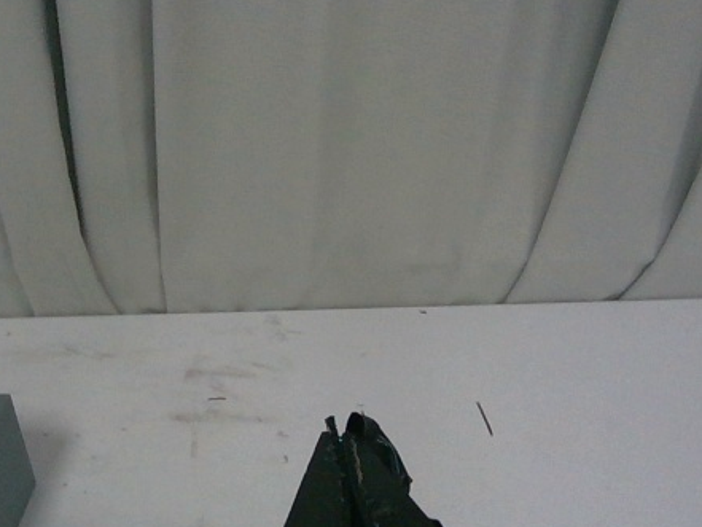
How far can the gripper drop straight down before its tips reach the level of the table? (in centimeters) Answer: 25.7
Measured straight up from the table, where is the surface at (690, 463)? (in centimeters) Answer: 0.0
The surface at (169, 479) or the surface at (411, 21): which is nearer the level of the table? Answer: surface at (169, 479)
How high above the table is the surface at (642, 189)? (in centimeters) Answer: 12.9
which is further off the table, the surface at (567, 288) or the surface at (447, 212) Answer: surface at (447, 212)
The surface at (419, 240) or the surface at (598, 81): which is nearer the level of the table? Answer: surface at (419, 240)
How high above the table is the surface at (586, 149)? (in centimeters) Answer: 16.6
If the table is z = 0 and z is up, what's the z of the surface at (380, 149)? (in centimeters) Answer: 17.0
